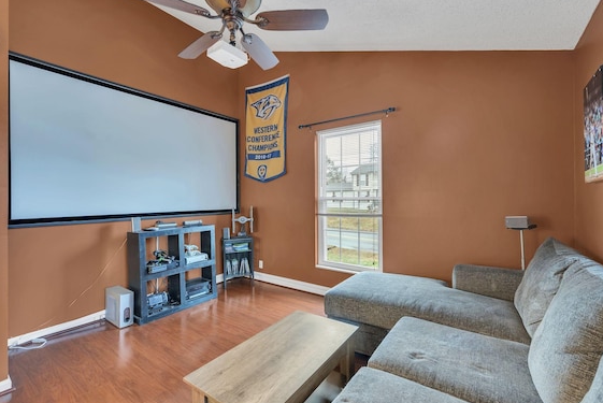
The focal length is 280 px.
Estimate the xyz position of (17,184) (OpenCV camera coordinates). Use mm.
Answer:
(-2511, -152, 2350)

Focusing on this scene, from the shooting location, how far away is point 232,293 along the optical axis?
3.81 metres

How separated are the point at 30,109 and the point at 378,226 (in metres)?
3.73

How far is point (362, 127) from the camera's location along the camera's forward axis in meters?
3.56

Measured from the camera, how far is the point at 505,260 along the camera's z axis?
2782mm

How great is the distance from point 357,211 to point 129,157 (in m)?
2.82

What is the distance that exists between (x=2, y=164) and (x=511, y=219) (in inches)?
153

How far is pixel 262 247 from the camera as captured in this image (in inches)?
173

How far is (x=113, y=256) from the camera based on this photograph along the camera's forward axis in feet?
9.96

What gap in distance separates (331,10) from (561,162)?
2.38 meters

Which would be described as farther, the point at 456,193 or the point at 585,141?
the point at 456,193

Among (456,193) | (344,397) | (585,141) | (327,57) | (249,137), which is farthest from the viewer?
(249,137)

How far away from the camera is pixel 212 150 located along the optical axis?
13.5 ft

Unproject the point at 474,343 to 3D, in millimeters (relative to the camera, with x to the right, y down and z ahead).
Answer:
(989, 816, 1683)

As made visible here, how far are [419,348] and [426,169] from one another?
6.65 ft

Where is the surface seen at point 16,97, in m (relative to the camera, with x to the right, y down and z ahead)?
(-2.50, -0.92, 2.33)

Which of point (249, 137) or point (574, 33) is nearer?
point (574, 33)

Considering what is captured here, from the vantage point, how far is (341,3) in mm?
2291

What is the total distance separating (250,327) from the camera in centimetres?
285

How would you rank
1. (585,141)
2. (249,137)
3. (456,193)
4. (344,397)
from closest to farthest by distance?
1. (344,397)
2. (585,141)
3. (456,193)
4. (249,137)

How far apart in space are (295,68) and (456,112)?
2174mm

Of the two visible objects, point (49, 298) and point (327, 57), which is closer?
point (49, 298)

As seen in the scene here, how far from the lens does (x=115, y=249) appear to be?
305 centimetres
